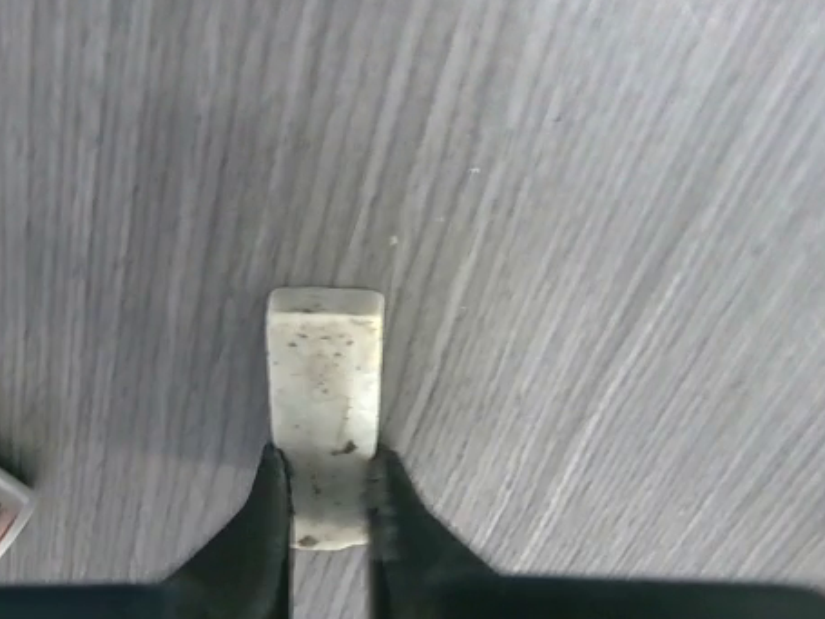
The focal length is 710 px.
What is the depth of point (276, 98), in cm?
11.4
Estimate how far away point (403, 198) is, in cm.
12.2
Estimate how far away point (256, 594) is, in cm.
7.4
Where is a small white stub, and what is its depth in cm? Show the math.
Position in the image: (323, 331)
Edge pixels: (271, 419), (378, 419)
Apparent span = 378 - 271 = 107 px
Physical span ≈ 2.0 cm
Depth = focal length * physical span / apparent span = 710 * 2.0 / 107 = 13.3 cm
